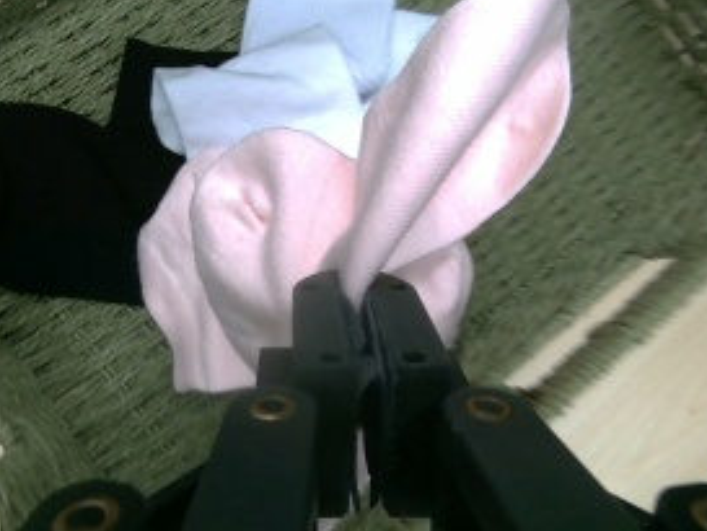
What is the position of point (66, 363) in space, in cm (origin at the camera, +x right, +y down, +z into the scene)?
(-12.6, 4.3, 23.3)

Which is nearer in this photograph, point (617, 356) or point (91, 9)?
point (617, 356)

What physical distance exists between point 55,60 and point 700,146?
33.0cm

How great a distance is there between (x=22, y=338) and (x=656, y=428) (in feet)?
1.053

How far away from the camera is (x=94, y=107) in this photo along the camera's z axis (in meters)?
0.248

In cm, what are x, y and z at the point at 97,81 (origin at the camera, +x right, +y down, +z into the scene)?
(-11.8, -8.5, 24.9)

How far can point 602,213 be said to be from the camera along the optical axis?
1.023 ft

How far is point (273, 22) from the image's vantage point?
265 mm

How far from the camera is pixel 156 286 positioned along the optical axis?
0.214 m

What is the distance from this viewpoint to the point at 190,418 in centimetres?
24.5

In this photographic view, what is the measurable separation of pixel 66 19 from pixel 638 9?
11.87 inches

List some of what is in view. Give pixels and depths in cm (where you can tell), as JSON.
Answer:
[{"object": "light blue cloth", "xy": [278, 81], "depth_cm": 24.2}, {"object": "black cloth", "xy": [53, 205], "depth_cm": 22.7}, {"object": "pink cloth", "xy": [446, 138]}]

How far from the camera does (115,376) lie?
0.782 ft

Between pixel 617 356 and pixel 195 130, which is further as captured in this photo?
pixel 195 130

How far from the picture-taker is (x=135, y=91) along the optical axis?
0.244 m

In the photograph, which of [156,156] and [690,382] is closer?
[156,156]

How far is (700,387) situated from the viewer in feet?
1.060

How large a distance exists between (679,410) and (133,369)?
0.285 metres
